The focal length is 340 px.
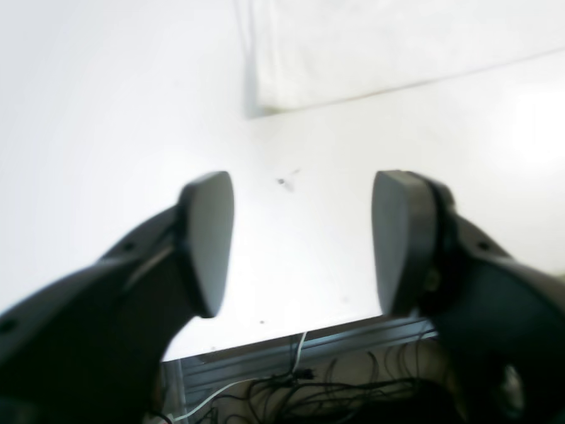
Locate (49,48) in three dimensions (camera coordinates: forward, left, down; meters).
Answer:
(0.320, 0.205, -0.145)

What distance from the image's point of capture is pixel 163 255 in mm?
82

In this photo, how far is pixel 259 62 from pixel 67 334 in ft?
0.791

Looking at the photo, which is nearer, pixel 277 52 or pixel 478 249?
pixel 478 249

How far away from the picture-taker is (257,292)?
0.741 ft

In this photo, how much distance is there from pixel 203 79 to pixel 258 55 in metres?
0.046

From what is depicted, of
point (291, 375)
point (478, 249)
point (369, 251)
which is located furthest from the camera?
point (291, 375)

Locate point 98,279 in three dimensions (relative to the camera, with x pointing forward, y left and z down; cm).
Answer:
(7.0, 3.6, 1.3)

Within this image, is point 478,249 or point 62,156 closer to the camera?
point 478,249

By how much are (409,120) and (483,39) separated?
0.254ft

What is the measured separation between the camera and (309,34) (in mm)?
256

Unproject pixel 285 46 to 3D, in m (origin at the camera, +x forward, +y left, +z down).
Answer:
(0.259, -0.003, -0.124)

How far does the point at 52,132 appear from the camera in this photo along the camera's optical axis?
0.297 metres

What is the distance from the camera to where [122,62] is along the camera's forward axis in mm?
295

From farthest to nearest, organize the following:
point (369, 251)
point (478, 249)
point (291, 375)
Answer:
point (291, 375), point (369, 251), point (478, 249)

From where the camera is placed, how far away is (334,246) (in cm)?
22.0

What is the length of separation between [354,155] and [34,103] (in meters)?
0.278

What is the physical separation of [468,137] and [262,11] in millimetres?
183

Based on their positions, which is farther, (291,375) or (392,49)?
(291,375)

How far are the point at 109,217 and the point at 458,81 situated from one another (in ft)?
0.876

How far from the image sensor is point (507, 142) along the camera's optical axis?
8.13 inches

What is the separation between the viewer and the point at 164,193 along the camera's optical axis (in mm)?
259

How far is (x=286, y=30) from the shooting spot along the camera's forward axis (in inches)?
10.28
